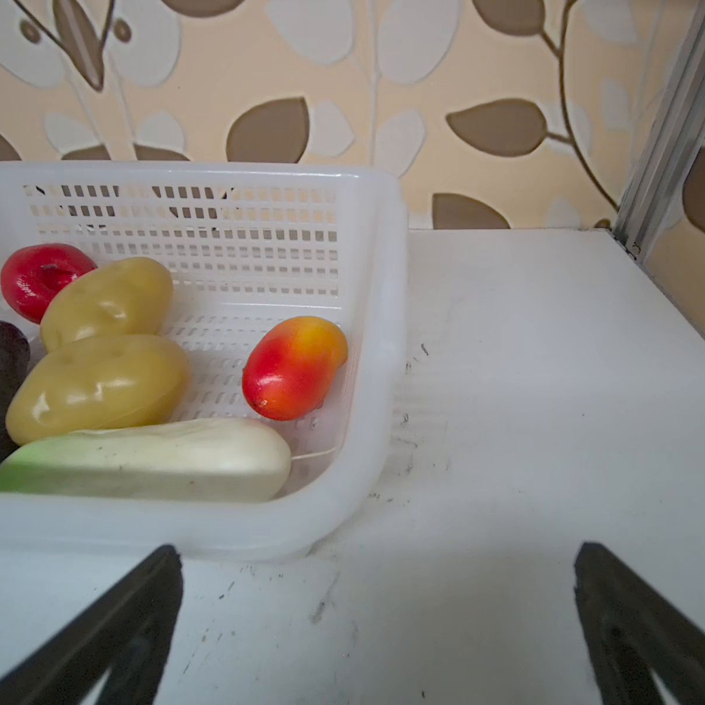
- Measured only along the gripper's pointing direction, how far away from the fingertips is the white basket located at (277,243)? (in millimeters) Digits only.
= 263
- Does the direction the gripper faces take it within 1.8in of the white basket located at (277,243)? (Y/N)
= N
